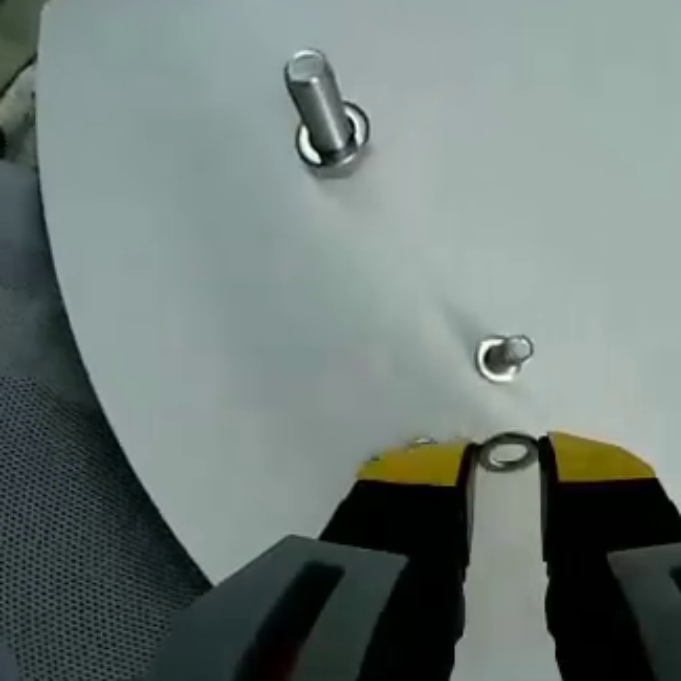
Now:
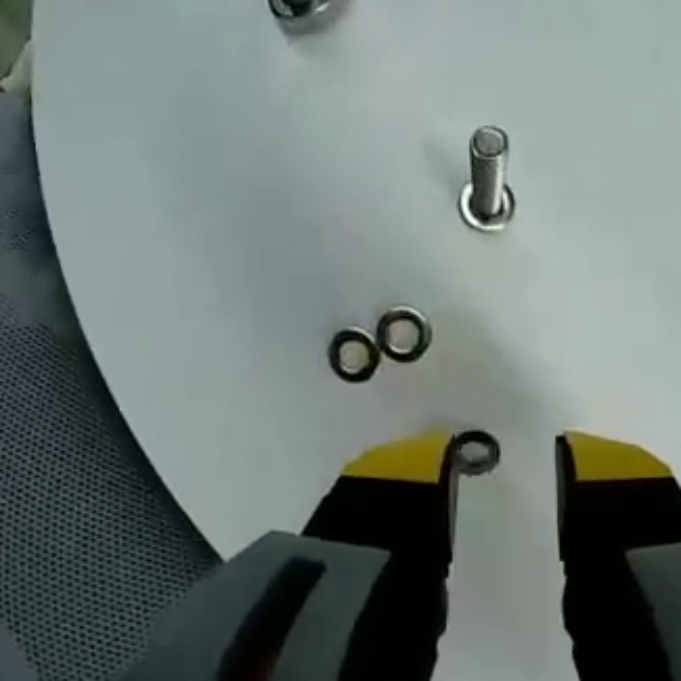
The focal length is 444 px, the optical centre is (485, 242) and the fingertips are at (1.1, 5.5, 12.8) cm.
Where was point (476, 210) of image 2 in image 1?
[490, 365]
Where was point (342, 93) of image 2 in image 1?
[368, 244]
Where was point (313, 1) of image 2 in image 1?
[340, 150]
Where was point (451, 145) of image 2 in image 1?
[467, 304]
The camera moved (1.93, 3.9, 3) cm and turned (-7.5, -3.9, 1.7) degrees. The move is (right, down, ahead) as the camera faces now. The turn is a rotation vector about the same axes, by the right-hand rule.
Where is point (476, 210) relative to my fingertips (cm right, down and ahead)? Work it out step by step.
Match in image 1: (490, 365)
Lens distortion: small
Without the rotation = (490, 365) rotated by (7.5, 3.9, -1.7) degrees = (523, 304)
Disparity in y = 304 - 210 = 94 px
Pixels from centre = 304 - 242 = 62 px
Depth = (focal length * move down - pixels from centre * move ahead) / disparity = (444 * 3.9 - 62 * 3) / 94 = (1731.6 - 186) / 94 = 1545.6 / 94 = 16.4 cm
Right of the camera = (x - centre x) * depth / focal length = (476 - 485) * 16.4 / 444 = -0.3 cm
Down from the camera = (y - centre y) * depth / focal length = (210 - 242) * 16.4 / 444 = -1.2 cm
From the fingertips = (right, down, depth) - fingertips = (-0.3, -1.2, 16.4) - (1.1, 5.5, 12.8) = (-1.4, -6.7, 3.6) cm
Would the fingertips close on that exact spot? no
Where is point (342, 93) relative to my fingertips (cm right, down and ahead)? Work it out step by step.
Match in image 1: (368, 244)
Lens distortion: too large to triangulate
Estimated depth ~ 17.2 cm
Right of the camera ~ -6.0 cm
Down from the camera ~ -6.3 cm
From the fingertips = (right, down, depth) - fingertips = (-6.0, -6.3, 17.2) - (1.1, 5.5, 12.8) = (-7.1, -11.8, 4.4) cm
Would the fingertips close on that exact spot? no
